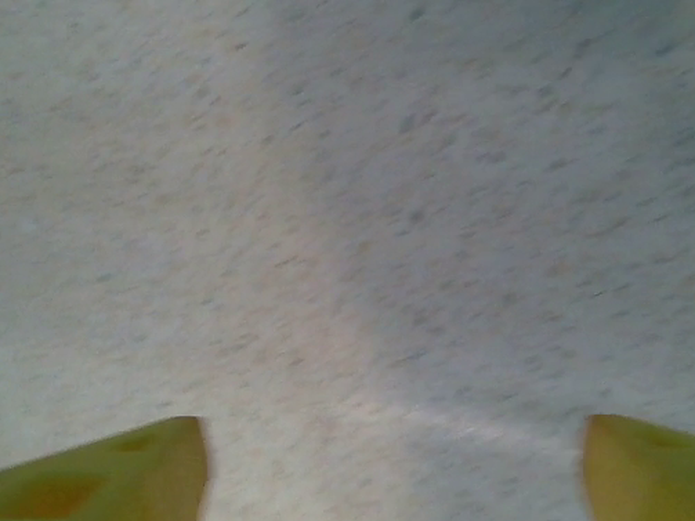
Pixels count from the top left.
point 243,62 camera depth (mm) = 218
point 260,379 z distance from camera (mm) = 249
less depth (point 119,188 vs point 297,187) = point 297,187
camera range to point 174,256 (mm) = 264
point 206,120 distance from viewpoint (mm) = 235
range to point 140,394 (mm) = 301
point-to-point distance point 260,379–point 297,187 (mm) = 91
true distance point 243,62 to point 206,120 (mm) = 32
